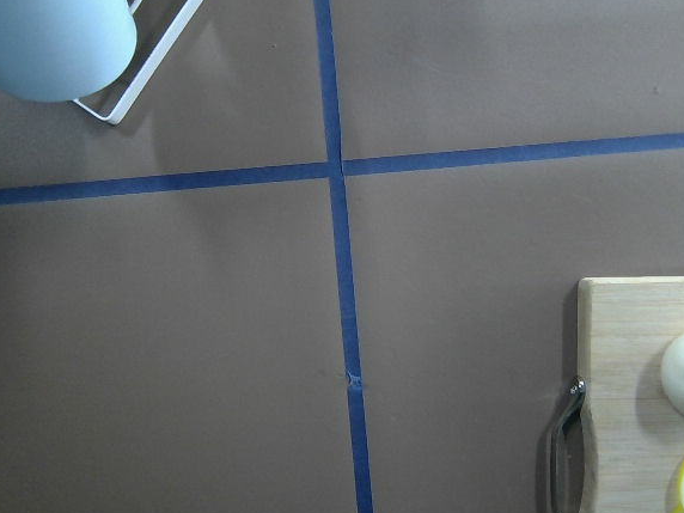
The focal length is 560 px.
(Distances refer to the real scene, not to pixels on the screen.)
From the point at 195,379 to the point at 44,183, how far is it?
15.4 centimetres

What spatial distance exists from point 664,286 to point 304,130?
0.796 feet

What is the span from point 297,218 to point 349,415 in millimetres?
130

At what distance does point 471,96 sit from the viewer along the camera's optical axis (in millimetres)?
350

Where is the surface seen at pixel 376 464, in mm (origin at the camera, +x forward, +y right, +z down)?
(357, 22, 133)

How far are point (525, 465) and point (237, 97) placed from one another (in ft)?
0.978

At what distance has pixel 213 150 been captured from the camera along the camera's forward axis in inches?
13.78

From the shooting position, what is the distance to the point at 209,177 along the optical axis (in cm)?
35.0

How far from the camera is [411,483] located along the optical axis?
35.7 cm

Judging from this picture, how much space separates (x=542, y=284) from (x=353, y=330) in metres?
0.124

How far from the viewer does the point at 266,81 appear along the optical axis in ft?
1.144

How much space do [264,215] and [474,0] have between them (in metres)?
0.189

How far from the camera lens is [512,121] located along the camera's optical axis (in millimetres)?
350

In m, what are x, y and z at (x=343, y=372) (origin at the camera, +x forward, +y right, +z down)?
(0.355, 0.001, 0.074)

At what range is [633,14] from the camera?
34.8cm

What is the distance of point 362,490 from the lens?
357 mm

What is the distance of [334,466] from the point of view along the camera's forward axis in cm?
35.6

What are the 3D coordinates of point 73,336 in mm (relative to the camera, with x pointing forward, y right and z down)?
(353, -169, 50)
